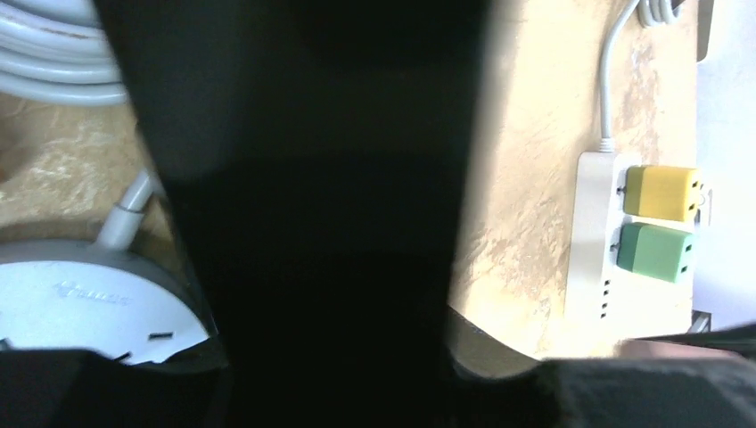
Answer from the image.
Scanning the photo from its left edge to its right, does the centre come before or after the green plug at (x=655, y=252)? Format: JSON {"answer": "before"}
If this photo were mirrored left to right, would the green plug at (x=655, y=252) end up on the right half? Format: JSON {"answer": "no"}
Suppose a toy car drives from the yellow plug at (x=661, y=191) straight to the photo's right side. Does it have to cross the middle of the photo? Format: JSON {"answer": "no"}
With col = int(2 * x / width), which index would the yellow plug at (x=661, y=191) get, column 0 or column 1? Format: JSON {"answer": "column 1"}
